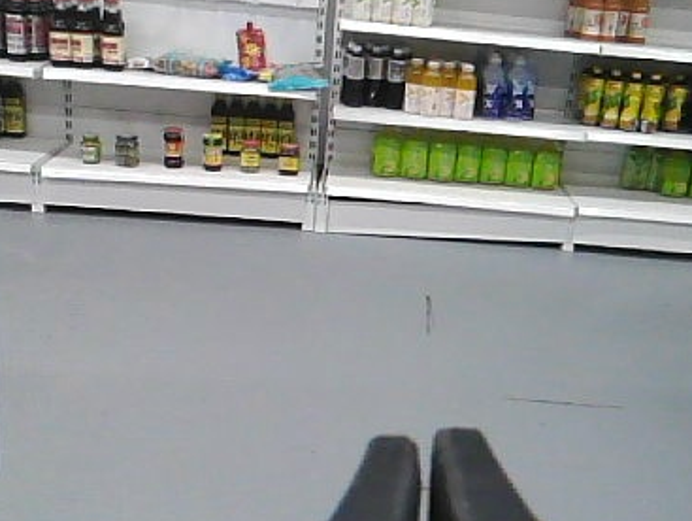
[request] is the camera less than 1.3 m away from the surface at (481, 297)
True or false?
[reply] False.
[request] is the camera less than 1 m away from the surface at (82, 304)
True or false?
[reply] False.
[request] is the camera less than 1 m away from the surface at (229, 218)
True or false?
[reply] False.
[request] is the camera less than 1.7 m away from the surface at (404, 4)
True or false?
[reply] False.
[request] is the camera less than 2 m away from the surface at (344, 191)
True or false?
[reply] False.
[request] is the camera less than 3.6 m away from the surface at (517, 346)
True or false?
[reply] True.
